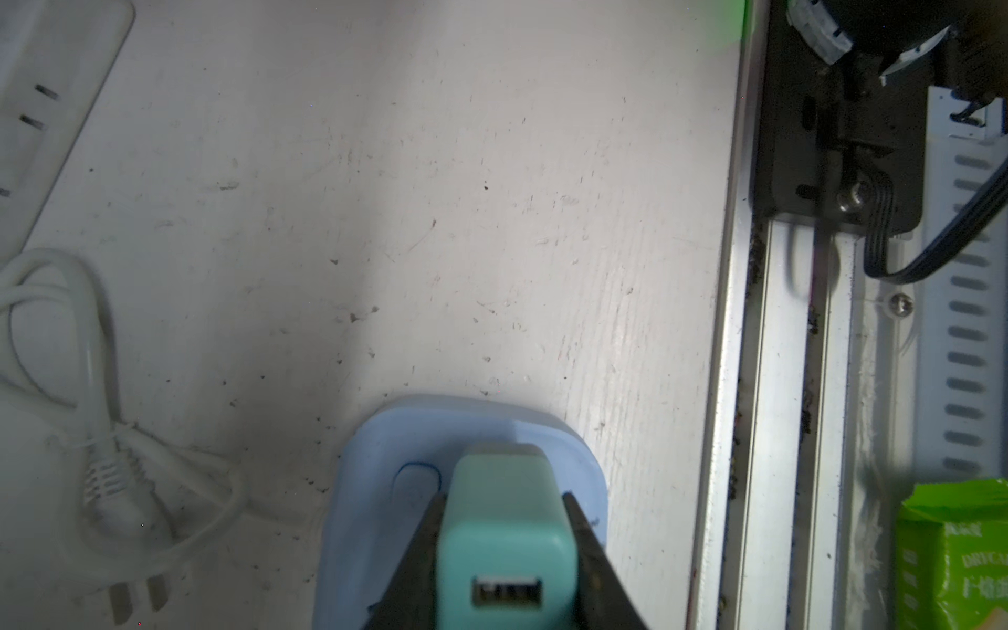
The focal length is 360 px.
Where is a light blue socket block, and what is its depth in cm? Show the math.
Location: (505, 541)
Endpoints: (439, 539), (574, 539)
Span in pixels = 574 - 439 = 135 px
True span ≈ 2.4 cm
Depth = focal length × true span / span in pixels = 360 × 2.4 / 135 = 6.4 cm
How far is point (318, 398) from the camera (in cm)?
15.4
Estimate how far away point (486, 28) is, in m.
0.170
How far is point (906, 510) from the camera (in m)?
0.142
